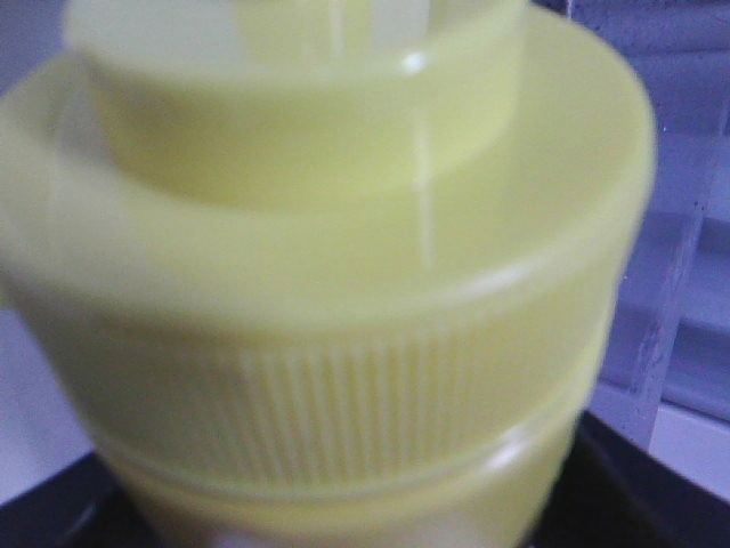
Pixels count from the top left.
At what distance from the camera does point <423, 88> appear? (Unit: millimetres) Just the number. 172
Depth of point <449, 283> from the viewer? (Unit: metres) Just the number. 0.088
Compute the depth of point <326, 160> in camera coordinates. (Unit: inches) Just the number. 4.9
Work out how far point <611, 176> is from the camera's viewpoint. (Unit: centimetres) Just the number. 21.0
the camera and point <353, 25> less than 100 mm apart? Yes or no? No.
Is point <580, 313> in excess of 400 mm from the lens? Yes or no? No.
